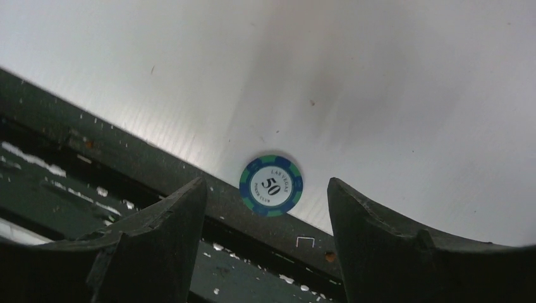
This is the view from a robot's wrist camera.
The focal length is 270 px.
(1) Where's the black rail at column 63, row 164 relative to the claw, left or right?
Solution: Left
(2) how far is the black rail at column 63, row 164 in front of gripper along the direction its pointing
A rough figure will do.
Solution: About 2 centimeters
